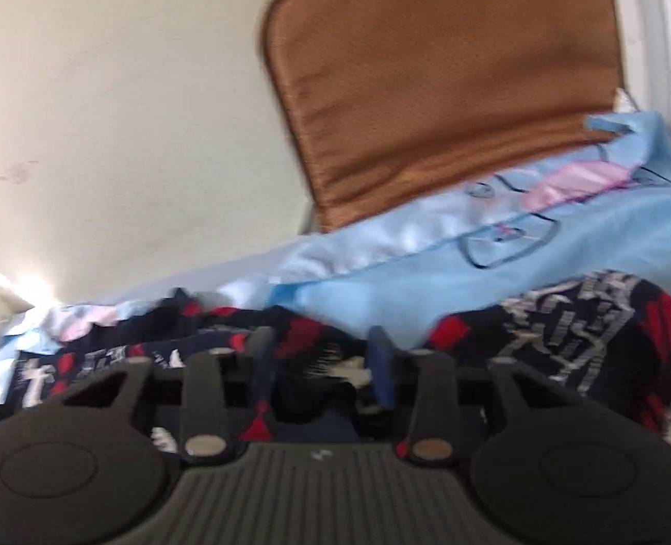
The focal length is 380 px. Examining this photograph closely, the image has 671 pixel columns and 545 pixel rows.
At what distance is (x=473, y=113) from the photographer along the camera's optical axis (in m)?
0.27

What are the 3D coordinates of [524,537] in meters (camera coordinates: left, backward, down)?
(-0.025, -0.037, 0.035)

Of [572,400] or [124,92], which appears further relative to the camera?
[124,92]

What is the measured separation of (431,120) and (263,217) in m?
0.17

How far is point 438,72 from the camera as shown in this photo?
0.827 ft

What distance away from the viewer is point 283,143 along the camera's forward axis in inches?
11.82

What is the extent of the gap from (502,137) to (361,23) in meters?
0.14

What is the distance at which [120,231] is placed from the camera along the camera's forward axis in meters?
0.35

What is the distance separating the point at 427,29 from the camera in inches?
9.19

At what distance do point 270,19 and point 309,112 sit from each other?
0.08 meters

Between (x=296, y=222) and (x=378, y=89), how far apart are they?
0.14m

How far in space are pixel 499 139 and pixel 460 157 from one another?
0.04m

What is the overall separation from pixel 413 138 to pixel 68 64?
12.56 inches

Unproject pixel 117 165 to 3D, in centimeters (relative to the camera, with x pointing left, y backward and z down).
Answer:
(20.5, -30.7, -9.8)

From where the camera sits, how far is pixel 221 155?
0.31 metres

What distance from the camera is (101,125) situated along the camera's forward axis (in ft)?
0.93

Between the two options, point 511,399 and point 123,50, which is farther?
point 123,50

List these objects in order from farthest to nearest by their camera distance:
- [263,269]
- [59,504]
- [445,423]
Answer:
[263,269], [445,423], [59,504]

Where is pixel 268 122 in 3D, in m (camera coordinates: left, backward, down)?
(0.054, -0.290, -0.122)

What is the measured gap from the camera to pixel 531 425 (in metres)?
0.06

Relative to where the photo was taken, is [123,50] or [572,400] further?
[123,50]

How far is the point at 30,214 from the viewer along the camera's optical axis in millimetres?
331

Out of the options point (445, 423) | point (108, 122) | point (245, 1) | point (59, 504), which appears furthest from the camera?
point (108, 122)
